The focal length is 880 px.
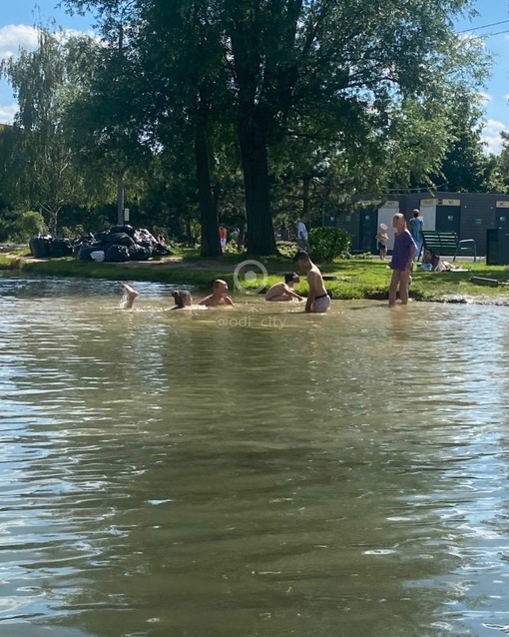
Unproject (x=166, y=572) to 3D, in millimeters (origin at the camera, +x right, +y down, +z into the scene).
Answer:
(-375, 1079, 3748)

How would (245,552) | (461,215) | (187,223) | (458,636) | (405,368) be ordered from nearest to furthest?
(458,636) < (245,552) < (405,368) < (461,215) < (187,223)

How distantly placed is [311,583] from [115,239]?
110 feet

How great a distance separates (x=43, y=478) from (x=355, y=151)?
26.9m

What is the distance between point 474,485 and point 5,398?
4.34m

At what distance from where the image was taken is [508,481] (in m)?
5.14

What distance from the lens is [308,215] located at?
3750 cm

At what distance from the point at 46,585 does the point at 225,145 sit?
3396 cm

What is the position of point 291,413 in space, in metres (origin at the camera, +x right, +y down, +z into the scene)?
(0.30, 0.77, 7.14)

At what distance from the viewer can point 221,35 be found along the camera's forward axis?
28672mm

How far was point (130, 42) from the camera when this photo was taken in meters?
31.4

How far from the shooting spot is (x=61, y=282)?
90.9ft

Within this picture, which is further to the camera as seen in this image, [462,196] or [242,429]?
[462,196]

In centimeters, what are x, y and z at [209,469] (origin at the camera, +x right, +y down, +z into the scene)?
(-28, 92, 537)

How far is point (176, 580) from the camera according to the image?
3.66 meters

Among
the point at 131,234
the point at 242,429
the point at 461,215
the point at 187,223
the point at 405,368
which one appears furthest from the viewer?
the point at 187,223

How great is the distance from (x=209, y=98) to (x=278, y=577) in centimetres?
2858

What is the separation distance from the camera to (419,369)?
9.75 m

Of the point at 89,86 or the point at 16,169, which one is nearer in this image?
the point at 89,86

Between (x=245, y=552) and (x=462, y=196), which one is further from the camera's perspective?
(x=462, y=196)

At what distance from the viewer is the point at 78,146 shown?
32.8 metres

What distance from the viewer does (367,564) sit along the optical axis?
3.85 m

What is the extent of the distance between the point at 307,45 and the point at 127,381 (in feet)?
73.6
